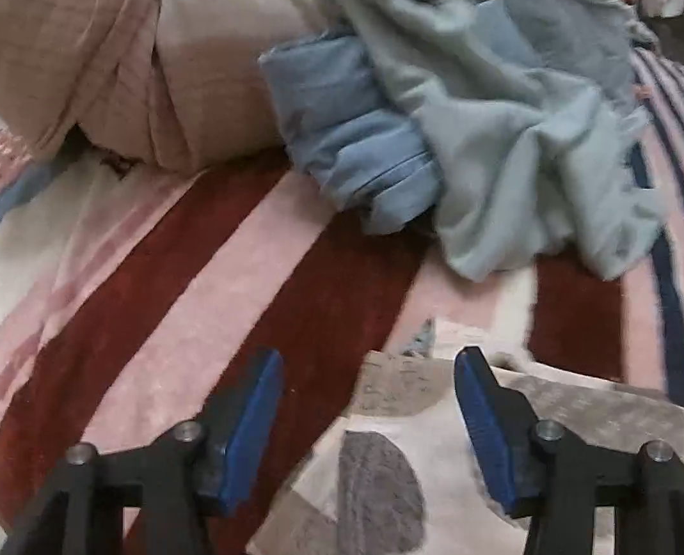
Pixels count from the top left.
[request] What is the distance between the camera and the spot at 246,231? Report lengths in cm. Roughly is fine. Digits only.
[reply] 28
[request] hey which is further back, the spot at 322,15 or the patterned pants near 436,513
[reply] spot at 322,15
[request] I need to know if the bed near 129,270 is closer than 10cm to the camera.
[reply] No
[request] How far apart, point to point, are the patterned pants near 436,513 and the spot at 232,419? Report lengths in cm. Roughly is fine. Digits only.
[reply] 12
